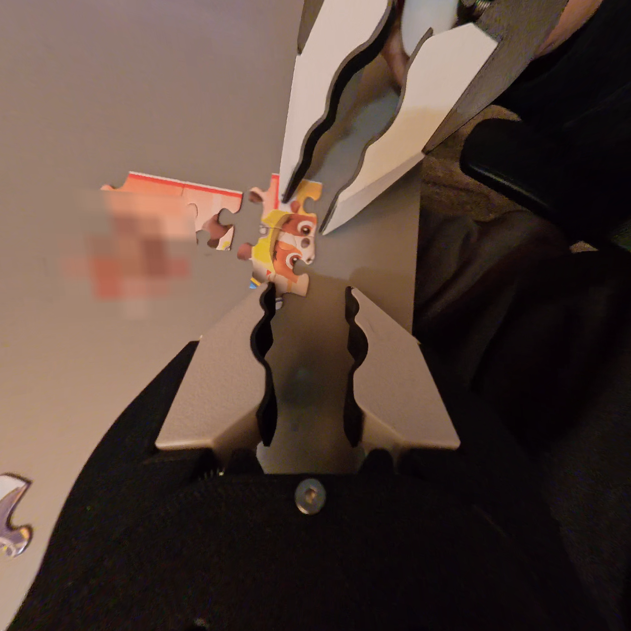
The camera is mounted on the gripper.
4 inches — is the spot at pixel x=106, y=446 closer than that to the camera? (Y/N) Y
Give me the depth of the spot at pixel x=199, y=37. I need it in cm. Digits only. 18
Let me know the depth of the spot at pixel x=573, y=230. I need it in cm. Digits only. 28
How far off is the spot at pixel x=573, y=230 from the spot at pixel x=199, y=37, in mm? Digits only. 374
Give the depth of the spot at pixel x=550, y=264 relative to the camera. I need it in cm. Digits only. 19
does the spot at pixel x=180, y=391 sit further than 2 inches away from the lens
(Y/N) Y
